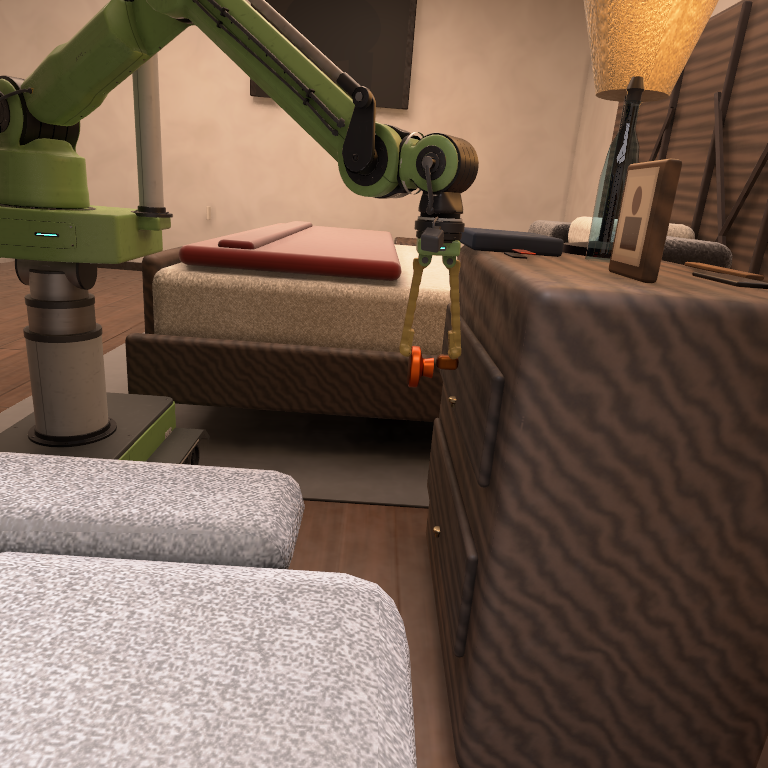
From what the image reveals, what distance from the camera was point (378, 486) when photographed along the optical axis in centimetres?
179.3

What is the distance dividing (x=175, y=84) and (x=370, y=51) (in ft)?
5.84

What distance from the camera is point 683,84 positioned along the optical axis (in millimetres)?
2718

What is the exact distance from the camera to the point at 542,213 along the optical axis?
5.58 metres

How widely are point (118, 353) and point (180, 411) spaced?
91.4 centimetres

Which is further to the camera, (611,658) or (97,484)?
(611,658)

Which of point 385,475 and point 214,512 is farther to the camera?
point 385,475

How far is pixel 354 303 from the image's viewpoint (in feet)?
6.06

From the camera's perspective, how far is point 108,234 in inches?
46.93

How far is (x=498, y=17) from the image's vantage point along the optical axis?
5.08 meters

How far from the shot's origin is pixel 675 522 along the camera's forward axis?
77.3 cm

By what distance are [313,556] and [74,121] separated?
108.5 centimetres

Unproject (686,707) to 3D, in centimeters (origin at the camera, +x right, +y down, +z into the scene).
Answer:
(45.3, 48.4, 86.8)

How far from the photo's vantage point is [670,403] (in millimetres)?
721

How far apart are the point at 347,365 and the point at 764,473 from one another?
124.7 centimetres

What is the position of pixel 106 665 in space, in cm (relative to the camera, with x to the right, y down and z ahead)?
(-22.2, 22.5, 46.3)

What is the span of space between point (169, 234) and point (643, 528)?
223.05 inches

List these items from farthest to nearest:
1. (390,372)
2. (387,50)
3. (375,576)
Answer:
(387,50) > (390,372) > (375,576)

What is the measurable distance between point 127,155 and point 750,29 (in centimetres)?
500.9

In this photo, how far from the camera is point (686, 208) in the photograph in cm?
261.1

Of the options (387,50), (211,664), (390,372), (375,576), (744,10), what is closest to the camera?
(211,664)

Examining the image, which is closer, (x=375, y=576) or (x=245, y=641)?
(x=245, y=641)

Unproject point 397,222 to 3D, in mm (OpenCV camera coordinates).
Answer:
(130, -1559, 5600)
